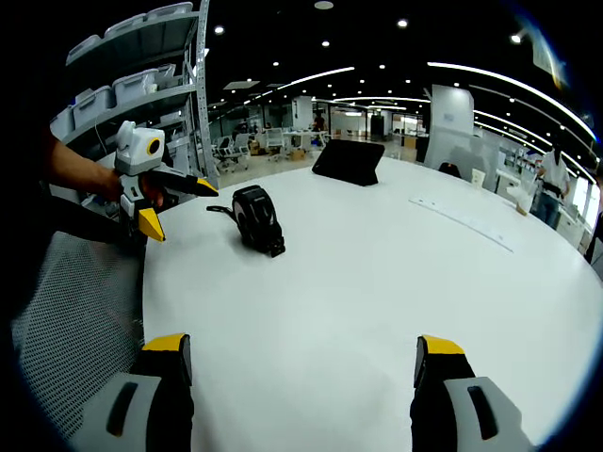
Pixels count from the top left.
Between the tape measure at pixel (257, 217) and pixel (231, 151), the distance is 446 centimetres.
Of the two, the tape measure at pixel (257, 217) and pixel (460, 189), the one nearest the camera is the tape measure at pixel (257, 217).
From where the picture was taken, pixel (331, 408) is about 11 centimetres away.
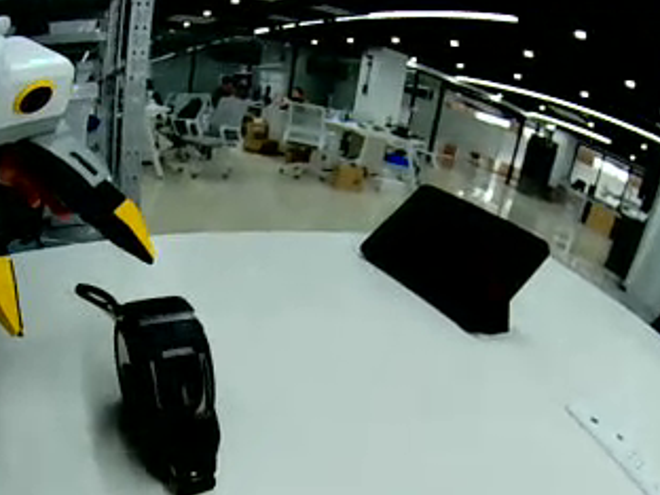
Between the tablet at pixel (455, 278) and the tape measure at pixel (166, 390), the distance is 40 centimetres.
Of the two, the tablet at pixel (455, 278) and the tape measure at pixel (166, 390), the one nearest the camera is the tape measure.
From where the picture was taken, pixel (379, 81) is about 567 centimetres away.
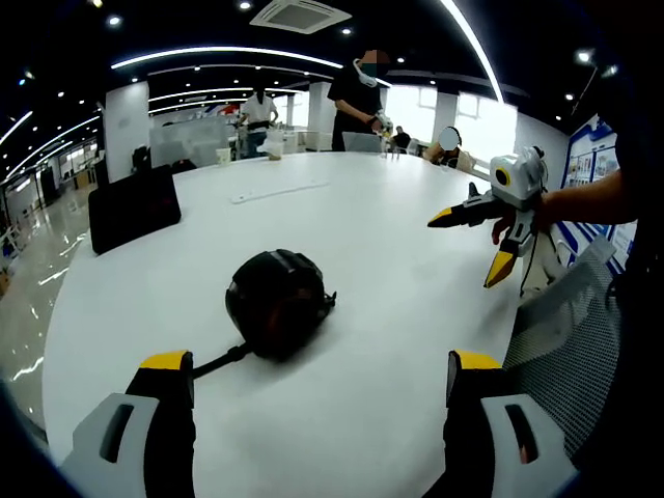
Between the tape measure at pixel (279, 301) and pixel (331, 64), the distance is 593 centimetres.
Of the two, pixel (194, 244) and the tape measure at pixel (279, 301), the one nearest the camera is the tape measure at pixel (279, 301).
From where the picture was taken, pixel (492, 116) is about 311 centimetres away.
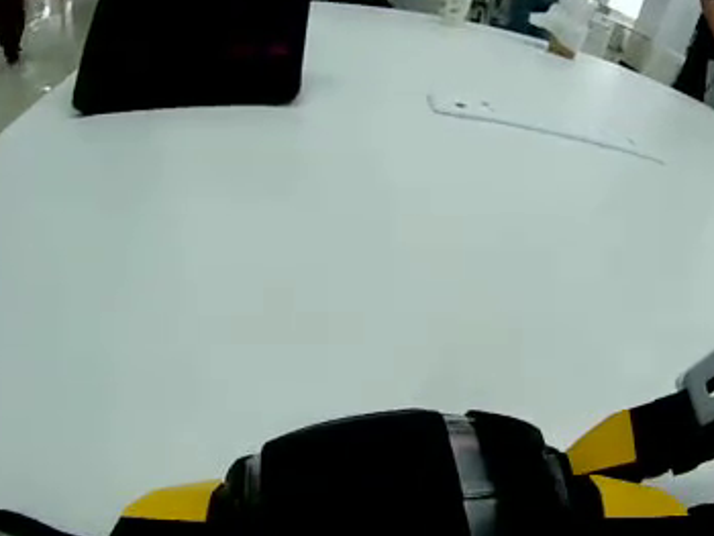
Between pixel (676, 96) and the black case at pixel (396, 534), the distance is 123 centimetres.
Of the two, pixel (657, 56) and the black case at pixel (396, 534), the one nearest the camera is the black case at pixel (396, 534).
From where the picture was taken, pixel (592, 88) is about 62 centimetres away.
